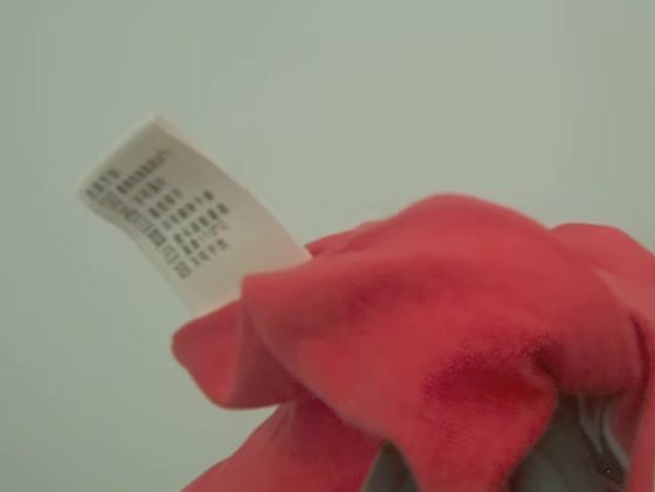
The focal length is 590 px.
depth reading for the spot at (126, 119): 69.9 cm.
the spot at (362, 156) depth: 72.7 cm.
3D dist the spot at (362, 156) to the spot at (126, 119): 25.2 cm.
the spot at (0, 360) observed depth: 72.9 cm.
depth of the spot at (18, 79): 68.8 cm.
